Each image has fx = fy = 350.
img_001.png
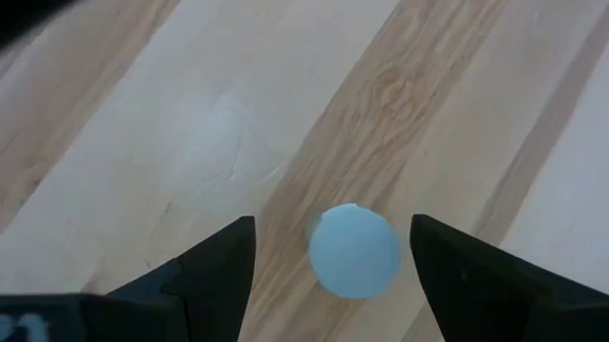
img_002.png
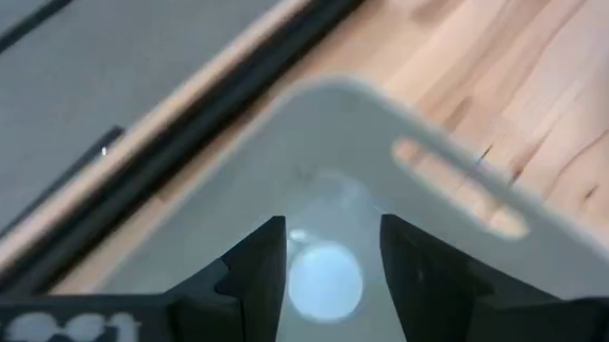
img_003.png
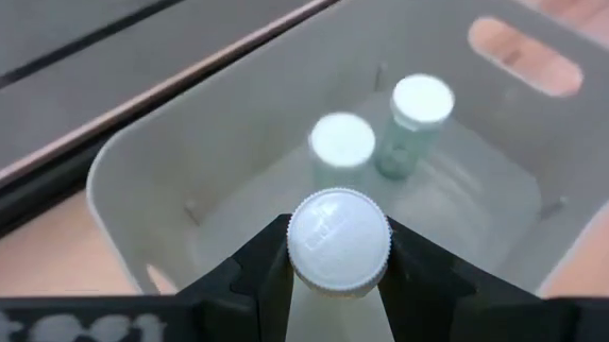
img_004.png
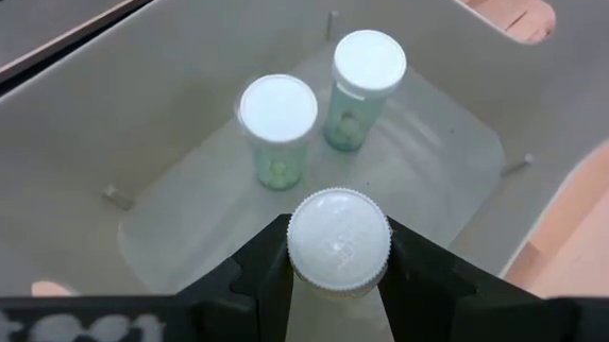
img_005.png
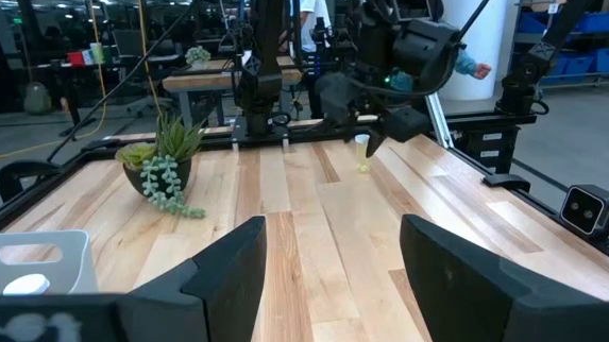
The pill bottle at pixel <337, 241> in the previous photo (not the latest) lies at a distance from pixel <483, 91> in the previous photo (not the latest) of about 14.5 cm.
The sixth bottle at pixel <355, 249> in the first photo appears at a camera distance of 10.7 cm.
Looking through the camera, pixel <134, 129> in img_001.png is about 16.0 cm away.
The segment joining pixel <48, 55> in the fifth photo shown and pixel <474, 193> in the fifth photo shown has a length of 471.1 cm.
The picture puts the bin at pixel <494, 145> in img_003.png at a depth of 20.8 cm.
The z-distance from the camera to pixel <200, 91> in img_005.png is 191.8 cm.
